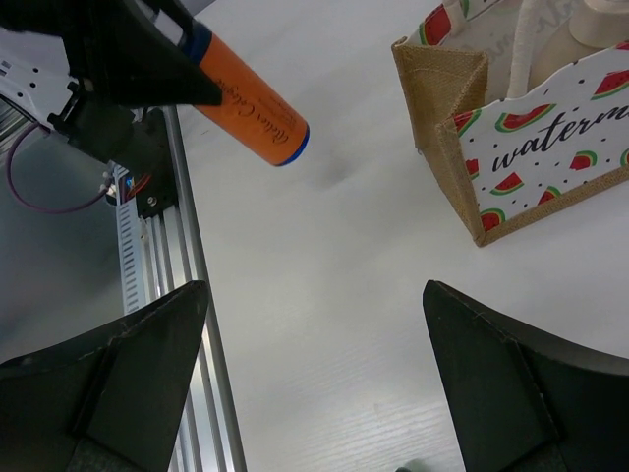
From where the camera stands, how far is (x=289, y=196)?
47.7cm

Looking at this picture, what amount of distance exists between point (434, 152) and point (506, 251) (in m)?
0.12

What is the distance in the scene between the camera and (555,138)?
28.6 centimetres

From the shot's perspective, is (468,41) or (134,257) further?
(134,257)

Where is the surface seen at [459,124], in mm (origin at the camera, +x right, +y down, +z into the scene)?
(92, -76, 251)

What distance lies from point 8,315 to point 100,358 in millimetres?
731

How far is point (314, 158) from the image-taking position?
480 mm

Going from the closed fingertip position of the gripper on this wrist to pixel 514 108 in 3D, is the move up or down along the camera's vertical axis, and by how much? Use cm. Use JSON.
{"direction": "up", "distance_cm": 10.4}

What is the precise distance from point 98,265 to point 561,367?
0.64m

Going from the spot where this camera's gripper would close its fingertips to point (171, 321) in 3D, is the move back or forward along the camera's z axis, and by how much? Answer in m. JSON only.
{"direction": "back", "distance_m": 0.034}

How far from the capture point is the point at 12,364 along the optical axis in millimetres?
74

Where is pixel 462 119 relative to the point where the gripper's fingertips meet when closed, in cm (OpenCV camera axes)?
(9.5, -9.7, 9.9)

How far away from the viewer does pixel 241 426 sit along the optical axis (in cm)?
40.3

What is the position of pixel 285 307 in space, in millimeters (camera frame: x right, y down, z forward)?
(-37, 74, 428)

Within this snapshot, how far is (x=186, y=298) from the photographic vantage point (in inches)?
5.05

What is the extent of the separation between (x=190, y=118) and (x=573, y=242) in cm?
54.4

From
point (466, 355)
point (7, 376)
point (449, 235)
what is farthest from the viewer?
point (449, 235)

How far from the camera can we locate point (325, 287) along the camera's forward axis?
41.6 cm

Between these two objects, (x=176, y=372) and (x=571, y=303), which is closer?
(x=176, y=372)

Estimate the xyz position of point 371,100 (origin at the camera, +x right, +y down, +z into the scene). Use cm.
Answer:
(6.6, -17.2, 47.4)

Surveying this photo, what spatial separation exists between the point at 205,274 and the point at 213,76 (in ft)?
0.85

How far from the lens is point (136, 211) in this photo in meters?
0.58

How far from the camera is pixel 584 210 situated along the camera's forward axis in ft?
1.11

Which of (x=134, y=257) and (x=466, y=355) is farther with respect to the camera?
(x=134, y=257)

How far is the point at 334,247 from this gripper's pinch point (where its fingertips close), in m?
0.28

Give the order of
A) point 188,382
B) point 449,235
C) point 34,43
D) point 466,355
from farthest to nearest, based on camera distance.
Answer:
point 34,43 → point 449,235 → point 188,382 → point 466,355

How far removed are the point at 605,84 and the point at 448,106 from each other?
10.2 centimetres
